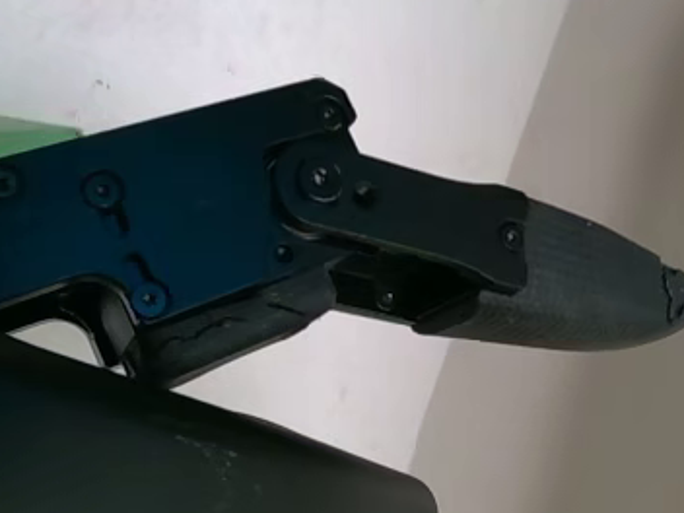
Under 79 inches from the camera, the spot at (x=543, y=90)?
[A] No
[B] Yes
B

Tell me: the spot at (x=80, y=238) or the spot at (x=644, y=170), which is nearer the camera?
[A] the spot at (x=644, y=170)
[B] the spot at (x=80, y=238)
B

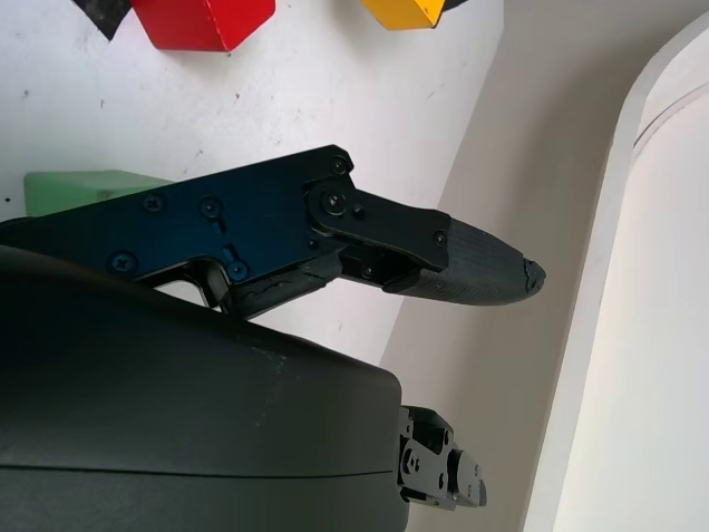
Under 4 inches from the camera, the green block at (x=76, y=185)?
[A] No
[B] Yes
A

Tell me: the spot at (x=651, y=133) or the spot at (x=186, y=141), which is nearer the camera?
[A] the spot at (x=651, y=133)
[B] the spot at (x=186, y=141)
B

